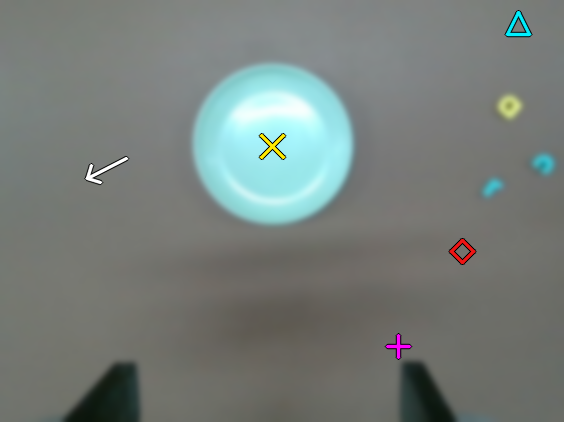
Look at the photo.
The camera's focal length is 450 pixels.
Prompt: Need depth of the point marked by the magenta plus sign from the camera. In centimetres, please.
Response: 61.1 cm

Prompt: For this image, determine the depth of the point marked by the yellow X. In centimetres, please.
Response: 57.2 cm

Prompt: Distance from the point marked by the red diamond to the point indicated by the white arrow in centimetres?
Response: 50.7 cm

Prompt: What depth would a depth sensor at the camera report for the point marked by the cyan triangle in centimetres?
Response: 54.1 cm

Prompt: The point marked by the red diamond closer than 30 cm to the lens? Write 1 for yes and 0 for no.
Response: 0

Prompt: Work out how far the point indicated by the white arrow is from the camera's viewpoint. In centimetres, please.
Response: 59.3 cm

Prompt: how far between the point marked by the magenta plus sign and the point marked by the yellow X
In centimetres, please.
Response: 32.3 cm

